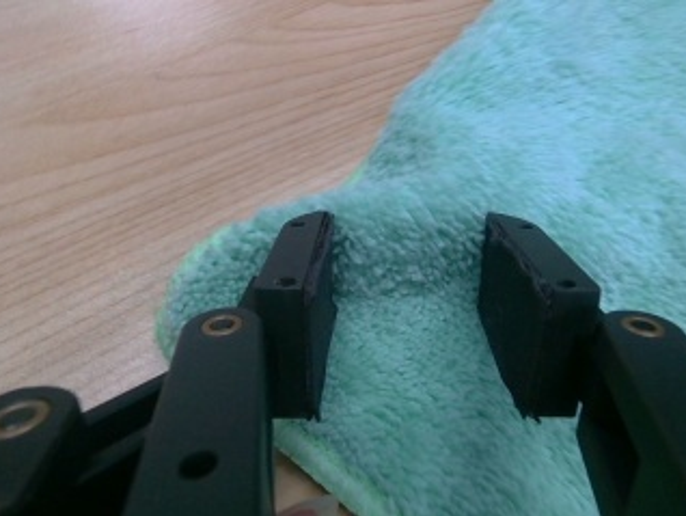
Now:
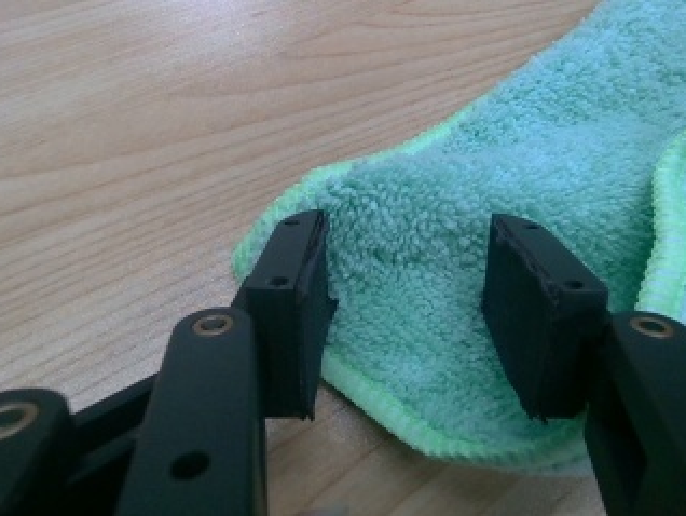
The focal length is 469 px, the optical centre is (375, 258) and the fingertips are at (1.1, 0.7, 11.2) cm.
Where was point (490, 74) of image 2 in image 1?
[375, 90]
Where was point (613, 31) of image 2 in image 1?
[502, 23]
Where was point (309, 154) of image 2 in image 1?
[181, 182]
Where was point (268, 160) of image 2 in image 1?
[134, 191]
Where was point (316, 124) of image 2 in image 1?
[188, 149]
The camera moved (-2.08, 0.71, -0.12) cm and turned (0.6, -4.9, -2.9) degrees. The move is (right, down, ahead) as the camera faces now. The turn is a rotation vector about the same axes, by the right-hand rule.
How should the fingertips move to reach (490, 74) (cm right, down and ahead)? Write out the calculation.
In image 1: (375, 90)
Lens distortion: small
With the camera's turn undone = (375, 90) rotated by (-0.6, 4.9, 2.9) degrees = (424, 96)
Shift in x = 424 - 490 = -66 px
Pixels from centre = 424 - 375 = 49 px
Depth = (focal length * move right - pixels from centre * move ahead) / shift = (469 * (-2.08) - 49 * (-0.12)) / (-66) = (-975.52 - (-5.88)) / (-66) = -969.64 / (-66) = 14.7 cm
Right of the camera = (x - centre x) * depth / focal length = (490 - 375) * 14.7 / 469 = 3.6 cm
Down from the camera = (y - centre y) * depth / focal length = (74 - 258) * 14.7 / 469 = -5.8 cm
Offset = (right, down, depth) - fingertips = (3.6, -5.8, 14.7) - (1.1, 0.7, 11.2) = (2.5, -6.5, 3.5) cm
Would closing now pinch that exact spot? no
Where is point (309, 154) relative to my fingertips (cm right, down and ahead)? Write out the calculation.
In image 1: (181, 182)
Lens distortion: small
With the camera's turn undone = (181, 182) rotated by (-0.6, 4.9, 2.9) degrees = (231, 181)
Shift in x = 231 - 309 = -78 px
Pixels from centre = 231 - 375 = -144 px
Depth = (focal length * move right - pixels from centre * move ahead) / shift = (469 * (-2.08) - (-144) * (-0.12)) / (-78) = (-975.52 - 17.28) / (-78) = -992.8 / (-78) = 12.7 cm
Right of the camera = (x - centre x) * depth / focal length = (309 - 375) * 12.7 / 469 = -1.8 cm
Down from the camera = (y - centre y) * depth / focal length = (154 - 258) * 12.7 / 469 = -2.8 cm
Offset = (right, down, depth) - fingertips = (-1.8, -2.8, 12.7) - (1.1, 0.7, 11.2) = (-2.9, -3.5, 1.5) cm
Would closing now pinch that exact spot? no
